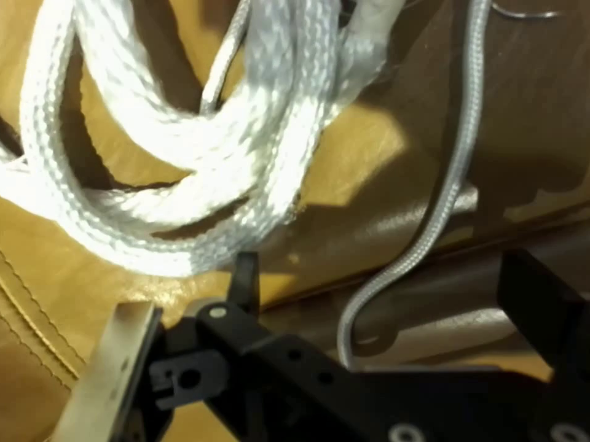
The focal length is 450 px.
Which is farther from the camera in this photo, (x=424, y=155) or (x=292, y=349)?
(x=424, y=155)

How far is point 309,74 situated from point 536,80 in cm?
8.1

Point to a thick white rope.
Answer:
[196, 147]

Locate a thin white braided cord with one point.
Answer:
(452, 183)

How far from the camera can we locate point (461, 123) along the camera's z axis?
16.4 centimetres

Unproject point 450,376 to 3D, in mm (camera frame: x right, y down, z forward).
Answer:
(32, 32, 92)

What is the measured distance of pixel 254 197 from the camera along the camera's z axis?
0.554ft

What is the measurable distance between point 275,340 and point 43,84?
0.435 feet

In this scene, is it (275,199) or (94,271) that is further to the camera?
(94,271)

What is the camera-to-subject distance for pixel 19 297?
7.70 inches

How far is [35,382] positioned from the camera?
202 mm

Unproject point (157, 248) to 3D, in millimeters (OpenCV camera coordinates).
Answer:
(-52, 11, 171)

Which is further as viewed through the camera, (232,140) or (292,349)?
(232,140)

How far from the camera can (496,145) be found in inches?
6.61

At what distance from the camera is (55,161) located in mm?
168

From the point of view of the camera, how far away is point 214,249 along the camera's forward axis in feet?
0.560

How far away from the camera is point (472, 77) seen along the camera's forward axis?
0.157 metres

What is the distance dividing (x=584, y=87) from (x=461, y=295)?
0.091 m
